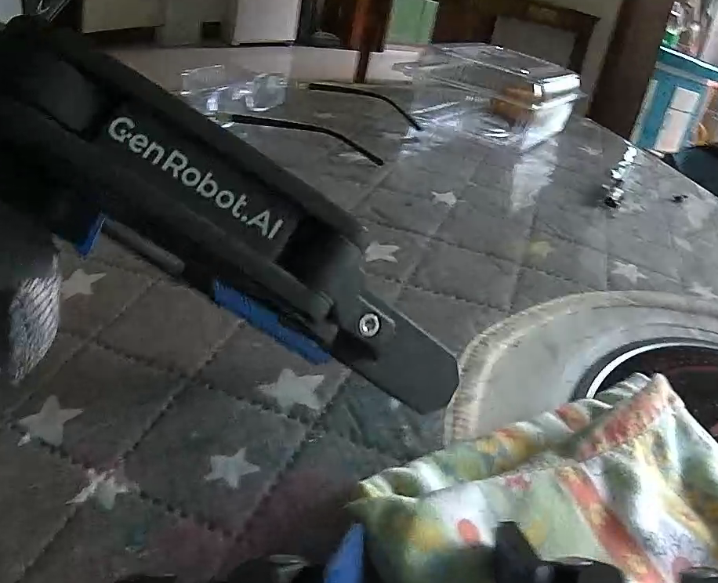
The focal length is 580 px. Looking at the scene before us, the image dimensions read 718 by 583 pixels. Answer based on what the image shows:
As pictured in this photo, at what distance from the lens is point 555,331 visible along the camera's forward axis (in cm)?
28.0

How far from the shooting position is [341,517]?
0.569ft

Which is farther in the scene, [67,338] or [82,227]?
[67,338]

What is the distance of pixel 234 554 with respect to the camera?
0.16 m

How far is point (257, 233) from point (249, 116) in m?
0.41

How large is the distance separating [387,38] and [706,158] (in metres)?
3.49

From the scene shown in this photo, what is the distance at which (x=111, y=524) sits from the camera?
0.16 m

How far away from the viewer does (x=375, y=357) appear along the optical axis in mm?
146

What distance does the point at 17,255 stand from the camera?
0.405 ft

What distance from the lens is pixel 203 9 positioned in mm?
4215

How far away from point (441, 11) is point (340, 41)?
5.399ft

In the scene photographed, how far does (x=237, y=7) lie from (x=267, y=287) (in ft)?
15.17

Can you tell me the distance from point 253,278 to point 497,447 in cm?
12.8

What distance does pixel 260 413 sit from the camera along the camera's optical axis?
0.21 m

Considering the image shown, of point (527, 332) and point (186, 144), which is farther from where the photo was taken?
point (527, 332)

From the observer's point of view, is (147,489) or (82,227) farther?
(147,489)

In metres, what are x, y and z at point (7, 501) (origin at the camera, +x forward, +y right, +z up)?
(0.160, -0.120, -0.063)

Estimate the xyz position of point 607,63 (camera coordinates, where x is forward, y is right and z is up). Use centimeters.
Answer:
(240.9, 111.3, 111.7)

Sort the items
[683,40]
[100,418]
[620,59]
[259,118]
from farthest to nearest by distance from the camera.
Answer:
[683,40]
[620,59]
[259,118]
[100,418]

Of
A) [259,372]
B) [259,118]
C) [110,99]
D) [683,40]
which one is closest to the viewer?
[110,99]

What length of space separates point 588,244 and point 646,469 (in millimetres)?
220

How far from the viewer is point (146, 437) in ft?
0.63

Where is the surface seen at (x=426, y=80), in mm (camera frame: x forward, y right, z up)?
(511, 57, 197)
